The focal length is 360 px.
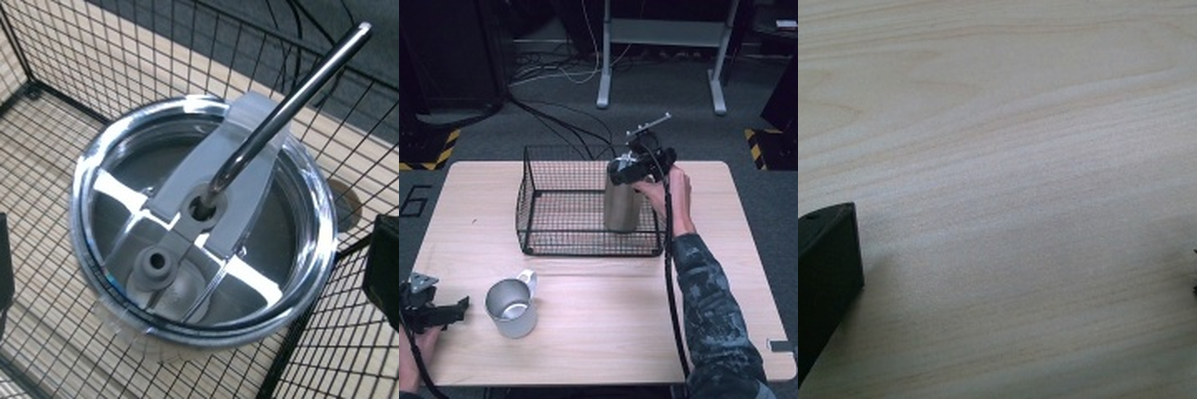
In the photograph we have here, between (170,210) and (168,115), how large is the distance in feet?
0.121

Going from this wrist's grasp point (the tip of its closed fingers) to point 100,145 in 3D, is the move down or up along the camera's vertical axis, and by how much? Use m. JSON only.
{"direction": "up", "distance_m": 0.025}

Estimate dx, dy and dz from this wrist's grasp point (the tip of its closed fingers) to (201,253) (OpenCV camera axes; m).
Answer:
(0.006, 0.011, 0.006)

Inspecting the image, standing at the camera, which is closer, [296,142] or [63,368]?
[296,142]

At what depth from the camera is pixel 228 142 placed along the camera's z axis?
0.424 feet

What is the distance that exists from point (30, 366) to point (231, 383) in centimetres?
14.1

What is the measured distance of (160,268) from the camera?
0.360 ft

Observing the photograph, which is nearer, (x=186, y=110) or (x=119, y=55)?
(x=186, y=110)

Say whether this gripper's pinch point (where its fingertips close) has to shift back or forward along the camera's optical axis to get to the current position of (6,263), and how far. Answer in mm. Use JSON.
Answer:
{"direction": "back", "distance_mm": 36}

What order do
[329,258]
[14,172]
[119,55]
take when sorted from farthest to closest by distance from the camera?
1. [119,55]
2. [14,172]
3. [329,258]

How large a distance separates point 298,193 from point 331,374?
0.612ft

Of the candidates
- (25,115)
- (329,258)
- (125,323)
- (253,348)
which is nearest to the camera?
(125,323)

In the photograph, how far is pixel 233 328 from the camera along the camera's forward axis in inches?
4.08

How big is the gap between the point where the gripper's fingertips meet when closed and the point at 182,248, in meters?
0.010

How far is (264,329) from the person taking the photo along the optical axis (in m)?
0.106

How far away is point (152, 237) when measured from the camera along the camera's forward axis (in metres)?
0.117

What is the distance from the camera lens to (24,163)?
0.996 feet

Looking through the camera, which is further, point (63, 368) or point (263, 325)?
point (63, 368)

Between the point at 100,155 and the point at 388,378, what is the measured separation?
15.9 centimetres

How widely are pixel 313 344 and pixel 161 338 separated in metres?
0.197

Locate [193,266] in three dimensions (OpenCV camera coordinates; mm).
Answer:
(-2, 22, 117)

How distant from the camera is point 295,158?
135mm

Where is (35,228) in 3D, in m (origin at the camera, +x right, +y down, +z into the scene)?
(-0.134, 0.024, 0.281)

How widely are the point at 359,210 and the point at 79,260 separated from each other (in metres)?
0.272

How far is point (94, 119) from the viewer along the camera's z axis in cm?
32.7

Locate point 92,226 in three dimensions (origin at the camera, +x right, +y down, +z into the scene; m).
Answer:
(-0.034, 0.009, 0.112)

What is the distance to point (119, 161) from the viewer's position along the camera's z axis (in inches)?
4.99
